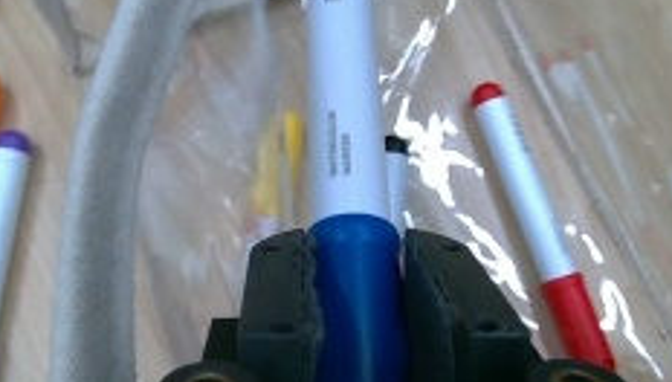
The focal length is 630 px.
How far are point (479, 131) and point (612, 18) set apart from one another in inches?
3.57

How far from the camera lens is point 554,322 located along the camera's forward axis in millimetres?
264

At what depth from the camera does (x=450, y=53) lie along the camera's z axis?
0.973 ft

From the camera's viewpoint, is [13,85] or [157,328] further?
[13,85]

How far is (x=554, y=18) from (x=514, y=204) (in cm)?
9.8

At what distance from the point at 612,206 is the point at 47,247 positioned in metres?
0.243

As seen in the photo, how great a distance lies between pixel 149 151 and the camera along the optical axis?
26.7 centimetres

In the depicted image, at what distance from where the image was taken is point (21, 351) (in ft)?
0.784

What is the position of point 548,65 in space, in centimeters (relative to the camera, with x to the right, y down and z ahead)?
(9.8, -5.7, 30.1)

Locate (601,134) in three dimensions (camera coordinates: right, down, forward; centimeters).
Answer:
(12.0, -2.5, 29.4)

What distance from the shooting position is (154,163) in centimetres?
26.6

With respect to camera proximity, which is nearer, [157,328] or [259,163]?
[157,328]

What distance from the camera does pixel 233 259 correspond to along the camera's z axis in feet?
0.848

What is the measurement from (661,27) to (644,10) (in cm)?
1.2

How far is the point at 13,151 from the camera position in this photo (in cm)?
24.7

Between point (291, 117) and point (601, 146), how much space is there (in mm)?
140

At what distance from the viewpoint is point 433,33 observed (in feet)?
0.980

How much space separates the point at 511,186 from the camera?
271 mm

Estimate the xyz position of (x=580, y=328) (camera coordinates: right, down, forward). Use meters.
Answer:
(0.098, 0.055, 0.254)

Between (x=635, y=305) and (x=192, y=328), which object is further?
(x=635, y=305)

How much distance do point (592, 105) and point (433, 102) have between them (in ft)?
0.244
